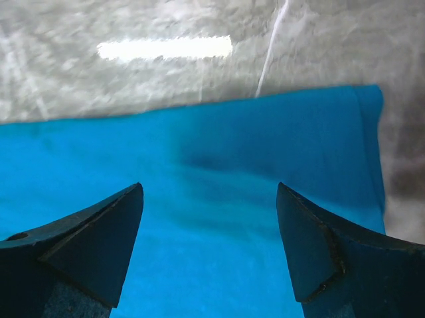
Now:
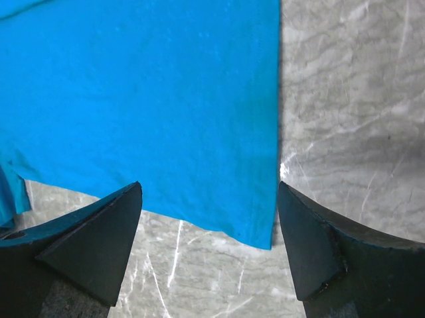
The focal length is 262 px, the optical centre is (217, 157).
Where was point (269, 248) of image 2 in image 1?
out of view
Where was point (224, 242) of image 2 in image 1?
out of view
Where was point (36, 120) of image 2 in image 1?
out of view
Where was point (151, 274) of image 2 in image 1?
out of view
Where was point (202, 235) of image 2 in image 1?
out of view
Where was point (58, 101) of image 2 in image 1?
hidden
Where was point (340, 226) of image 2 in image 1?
on the gripper
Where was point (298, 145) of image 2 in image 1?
out of view
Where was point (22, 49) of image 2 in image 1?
out of view
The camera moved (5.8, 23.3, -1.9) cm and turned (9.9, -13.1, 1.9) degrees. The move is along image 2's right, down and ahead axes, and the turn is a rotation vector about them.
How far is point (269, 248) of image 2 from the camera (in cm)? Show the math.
Match in image 1: out of view, so can't triangulate
Depth ≈ 23.0 cm
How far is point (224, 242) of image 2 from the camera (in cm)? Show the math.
Match in image 1: out of view, so can't triangulate
Depth ≈ 25.5 cm
